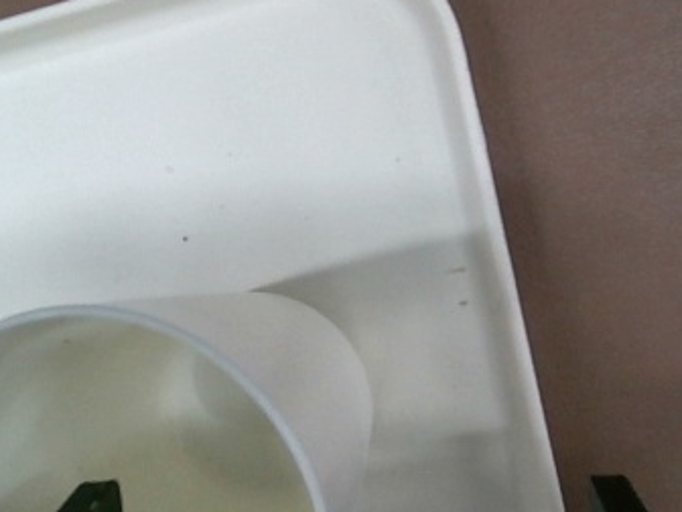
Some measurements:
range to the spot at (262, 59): 19.7 cm
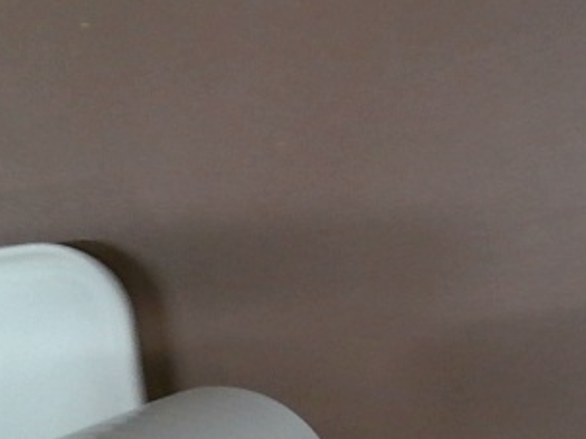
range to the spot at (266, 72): 28.4 cm
